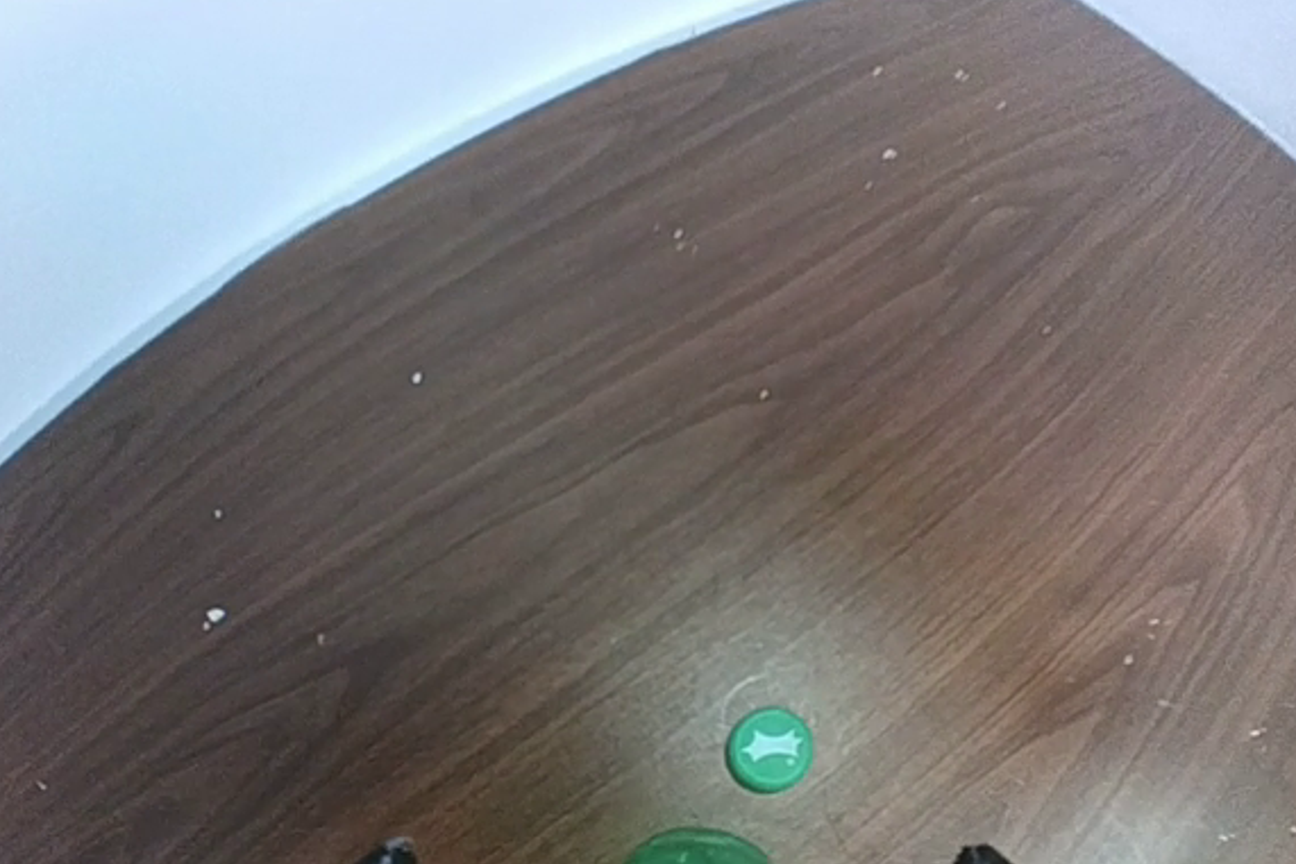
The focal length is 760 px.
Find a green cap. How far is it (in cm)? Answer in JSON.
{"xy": [772, 744], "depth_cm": 25.0}
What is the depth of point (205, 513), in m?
0.302
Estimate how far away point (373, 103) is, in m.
0.363
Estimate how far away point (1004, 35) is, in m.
0.454
